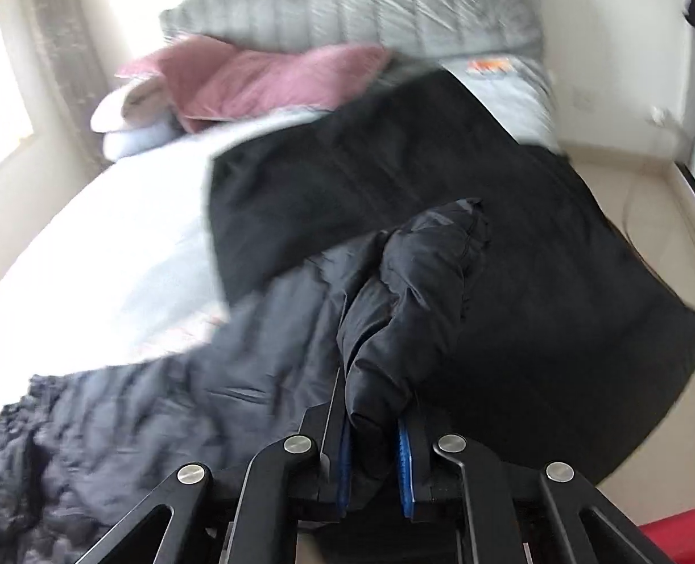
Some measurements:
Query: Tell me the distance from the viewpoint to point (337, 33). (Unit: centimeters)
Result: approximately 109.3 cm
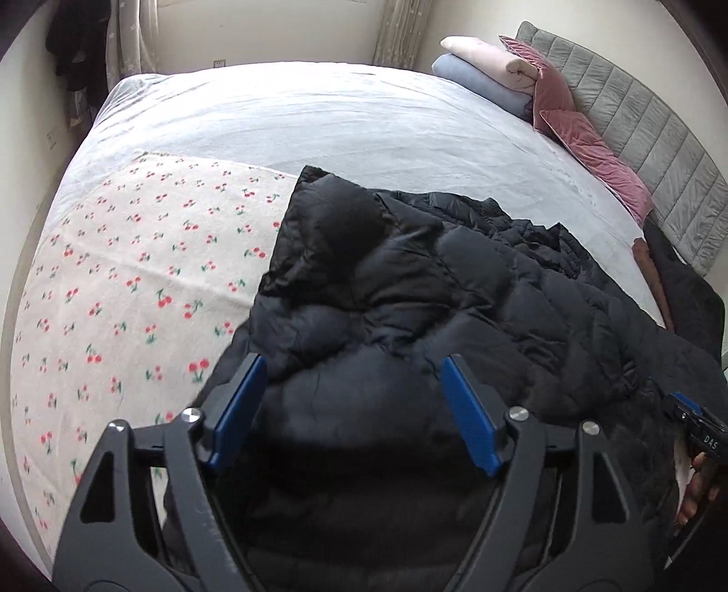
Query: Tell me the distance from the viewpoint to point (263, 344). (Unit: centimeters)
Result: approximately 13.7 cm
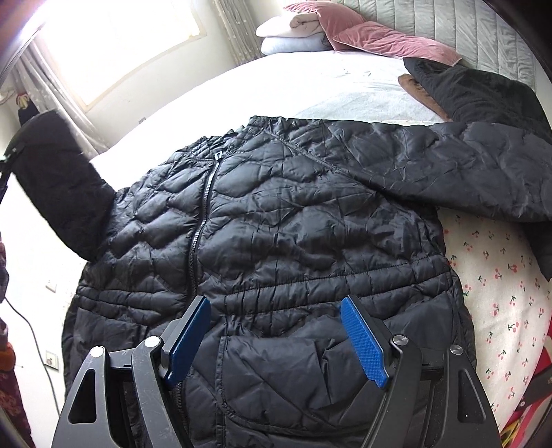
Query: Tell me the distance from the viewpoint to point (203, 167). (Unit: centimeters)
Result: approximately 35.8 cm
